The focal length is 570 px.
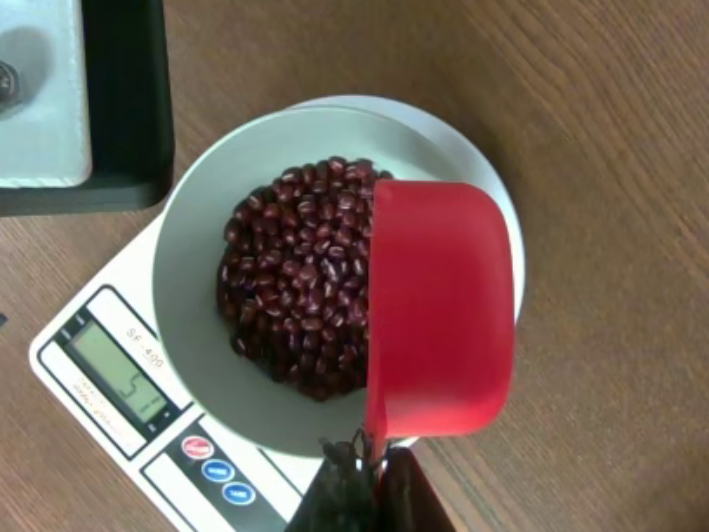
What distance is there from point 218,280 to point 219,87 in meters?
0.104

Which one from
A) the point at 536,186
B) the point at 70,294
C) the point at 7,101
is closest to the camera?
the point at 7,101

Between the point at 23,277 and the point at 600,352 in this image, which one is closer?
the point at 600,352

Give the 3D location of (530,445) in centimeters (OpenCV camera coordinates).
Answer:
(8.7, 8.8, 27.2)

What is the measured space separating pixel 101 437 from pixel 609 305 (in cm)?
25.1

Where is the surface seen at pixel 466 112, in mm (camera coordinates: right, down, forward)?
(54, -73, 267)

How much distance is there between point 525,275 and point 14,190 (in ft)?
0.757

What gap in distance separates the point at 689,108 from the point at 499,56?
0.093 meters

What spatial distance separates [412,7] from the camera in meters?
0.267

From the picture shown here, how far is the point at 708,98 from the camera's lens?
25.9 cm

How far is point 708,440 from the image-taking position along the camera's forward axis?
0.871 ft

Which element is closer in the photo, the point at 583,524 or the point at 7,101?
the point at 7,101

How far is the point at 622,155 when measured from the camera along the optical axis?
0.263m

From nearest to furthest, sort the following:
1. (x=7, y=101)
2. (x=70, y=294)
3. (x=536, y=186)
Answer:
1. (x=7, y=101)
2. (x=536, y=186)
3. (x=70, y=294)

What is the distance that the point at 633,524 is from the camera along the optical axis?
0.886 feet

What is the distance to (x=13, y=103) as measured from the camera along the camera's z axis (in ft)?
0.231

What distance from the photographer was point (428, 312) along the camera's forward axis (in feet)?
0.313

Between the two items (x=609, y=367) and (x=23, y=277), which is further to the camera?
(x=23, y=277)

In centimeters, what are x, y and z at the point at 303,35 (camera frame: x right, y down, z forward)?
(-2.4, -11.1, 27.2)

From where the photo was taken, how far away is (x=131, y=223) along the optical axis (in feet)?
0.926

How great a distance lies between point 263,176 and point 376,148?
0.047 m

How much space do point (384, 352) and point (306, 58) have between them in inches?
8.40

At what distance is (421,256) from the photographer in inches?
3.89
